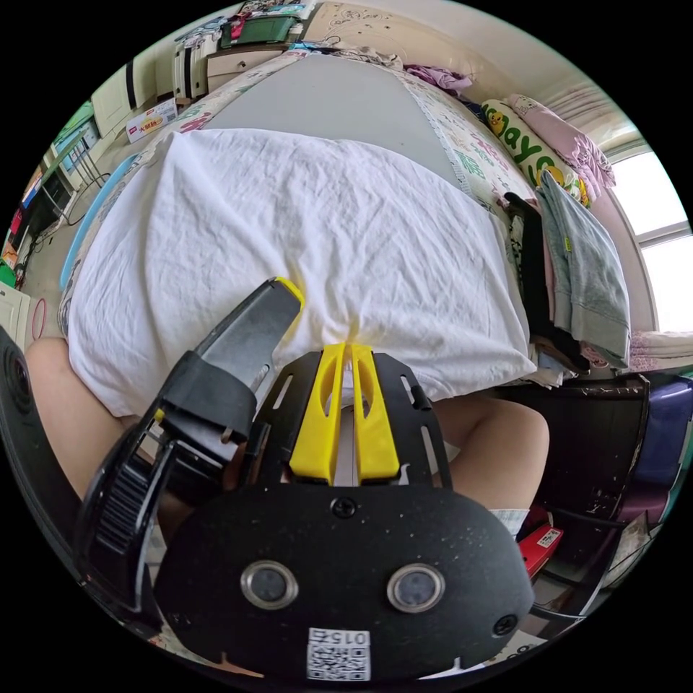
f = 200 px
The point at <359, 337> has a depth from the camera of 21 centimetres.
